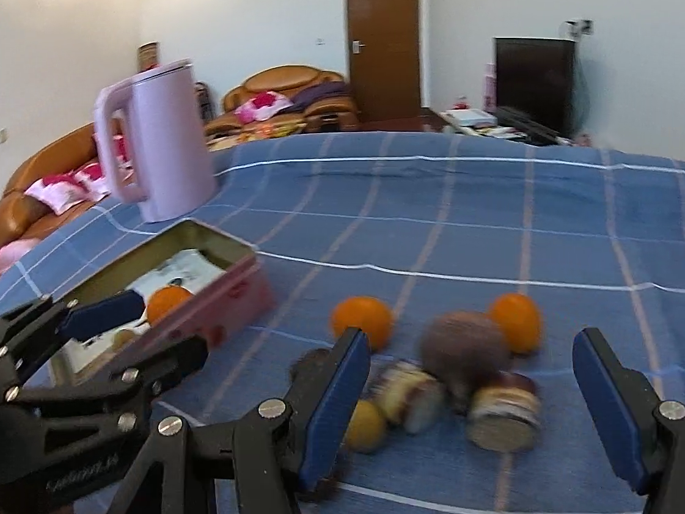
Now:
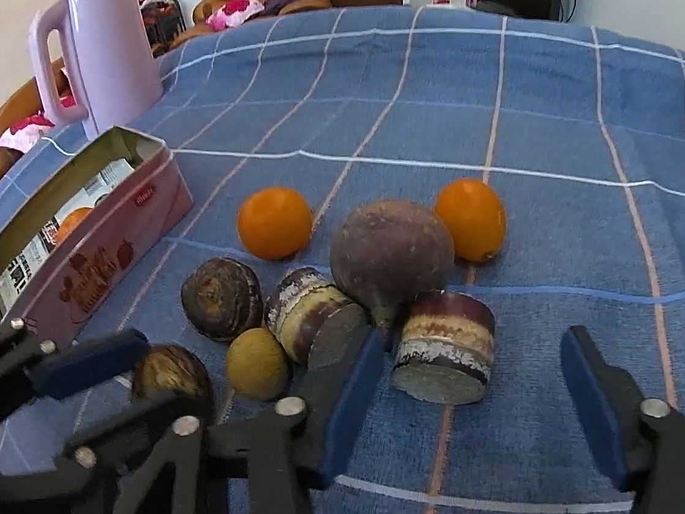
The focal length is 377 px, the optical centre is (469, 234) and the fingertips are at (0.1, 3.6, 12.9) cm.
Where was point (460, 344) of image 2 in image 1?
[519, 405]
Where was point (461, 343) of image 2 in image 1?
[519, 405]
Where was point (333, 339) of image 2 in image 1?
[423, 407]
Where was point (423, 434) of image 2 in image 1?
[489, 472]
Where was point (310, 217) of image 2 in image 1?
[388, 321]
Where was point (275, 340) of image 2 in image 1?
[379, 409]
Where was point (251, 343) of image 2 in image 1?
[361, 411]
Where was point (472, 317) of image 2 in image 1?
[525, 388]
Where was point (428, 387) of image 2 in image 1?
[494, 438]
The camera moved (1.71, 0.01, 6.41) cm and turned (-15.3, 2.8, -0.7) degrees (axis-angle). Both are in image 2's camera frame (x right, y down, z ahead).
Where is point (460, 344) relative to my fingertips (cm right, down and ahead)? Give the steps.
In image 1: (519, 405)
Lens distortion: too large to triangulate
Depth by eye ≈ 11.5 cm
Right of the camera = (x - centre x) × depth / focal length = (460 - 469) × 11.5 / 377 = -0.3 cm
Down from the camera = (y - centre y) × depth / focal length = (344 - 234) × 11.5 / 377 = 3.4 cm
Offset = (right, down, depth) - fingertips = (-0.3, 3.4, 11.5) - (0.1, 3.6, 12.9) = (-0.4, -0.2, -1.4) cm
If I closed now, would that point be between the fingertips? yes
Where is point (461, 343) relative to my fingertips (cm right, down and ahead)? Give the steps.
In image 1: (519, 405)
Lens distortion: too large to triangulate
Depth by eye ≈ 11.5 cm
Right of the camera = (x - centre x) × depth / focal length = (461 - 469) × 11.5 / 377 = -0.2 cm
Down from the camera = (y - centre y) × depth / focal length = (343 - 234) × 11.5 / 377 = 3.3 cm
Offset = (right, down, depth) - fingertips = (-0.2, 3.3, 11.5) - (0.1, 3.6, 12.9) = (-0.3, -0.3, -1.4) cm
If I closed now, would that point be between the fingertips? yes
